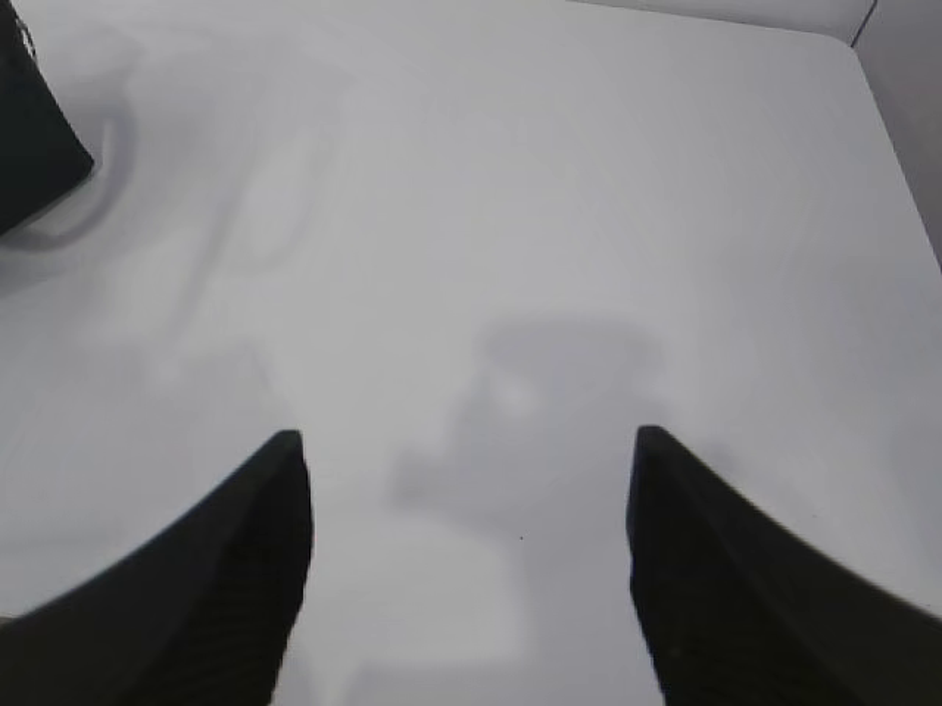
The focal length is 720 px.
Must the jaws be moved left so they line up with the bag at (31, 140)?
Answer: yes
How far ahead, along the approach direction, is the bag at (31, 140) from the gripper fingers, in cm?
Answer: about 33.6 cm
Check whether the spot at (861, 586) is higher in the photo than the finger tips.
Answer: no
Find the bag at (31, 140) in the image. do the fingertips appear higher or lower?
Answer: lower
